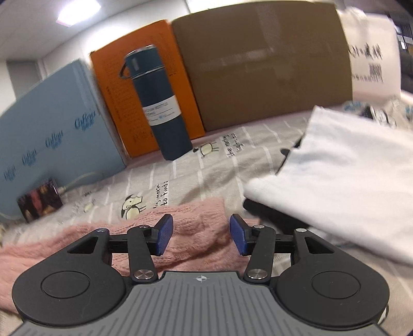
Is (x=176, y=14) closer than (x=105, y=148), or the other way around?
(x=105, y=148)

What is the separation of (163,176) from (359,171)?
0.282 meters

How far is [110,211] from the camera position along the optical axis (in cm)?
24.4

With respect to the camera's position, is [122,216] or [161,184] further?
[161,184]

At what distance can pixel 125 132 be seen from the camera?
0.402 meters

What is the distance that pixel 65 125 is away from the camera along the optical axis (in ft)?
1.041

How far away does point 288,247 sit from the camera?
0.265 feet

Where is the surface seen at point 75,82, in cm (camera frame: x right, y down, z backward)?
(-25.5, -17.9, -29.5)

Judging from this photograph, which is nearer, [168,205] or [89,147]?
[168,205]

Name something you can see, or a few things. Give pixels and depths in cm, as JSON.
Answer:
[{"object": "folded white cloth", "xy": [349, 176], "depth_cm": 16.1}]

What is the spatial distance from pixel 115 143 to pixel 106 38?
386.6cm

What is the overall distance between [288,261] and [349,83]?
47.4 cm

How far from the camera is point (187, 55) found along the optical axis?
34.1 centimetres

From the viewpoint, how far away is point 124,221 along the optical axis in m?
0.219

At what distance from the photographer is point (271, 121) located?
0.363 meters

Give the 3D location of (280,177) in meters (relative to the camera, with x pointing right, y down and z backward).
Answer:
(0.084, 0.006, -0.196)

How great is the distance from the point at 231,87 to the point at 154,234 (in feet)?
1.195

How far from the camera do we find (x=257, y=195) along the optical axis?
0.542ft
